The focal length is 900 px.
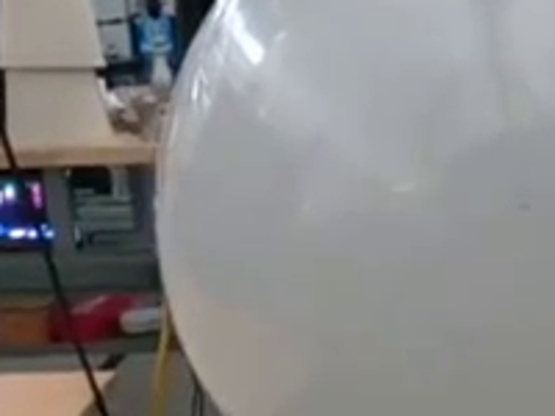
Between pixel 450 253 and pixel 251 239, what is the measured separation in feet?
0.048

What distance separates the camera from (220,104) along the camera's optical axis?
68 millimetres

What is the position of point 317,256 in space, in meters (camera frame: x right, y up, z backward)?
(0.003, -0.003, -0.062)

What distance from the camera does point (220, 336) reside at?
67mm

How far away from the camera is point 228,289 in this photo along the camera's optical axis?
6.6 cm

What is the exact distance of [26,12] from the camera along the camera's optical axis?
234.8 centimetres

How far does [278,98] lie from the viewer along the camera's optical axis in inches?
2.54

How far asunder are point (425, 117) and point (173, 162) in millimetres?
21

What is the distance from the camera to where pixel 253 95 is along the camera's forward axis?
0.066 meters

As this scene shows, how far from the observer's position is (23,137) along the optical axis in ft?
7.795

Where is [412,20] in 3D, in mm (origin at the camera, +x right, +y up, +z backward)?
(9, 13, -62)

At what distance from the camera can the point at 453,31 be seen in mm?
61

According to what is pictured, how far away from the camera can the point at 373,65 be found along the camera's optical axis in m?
0.062

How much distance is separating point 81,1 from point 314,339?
240.2cm

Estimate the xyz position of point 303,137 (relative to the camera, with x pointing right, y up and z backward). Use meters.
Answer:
(0.002, 0.005, -0.063)
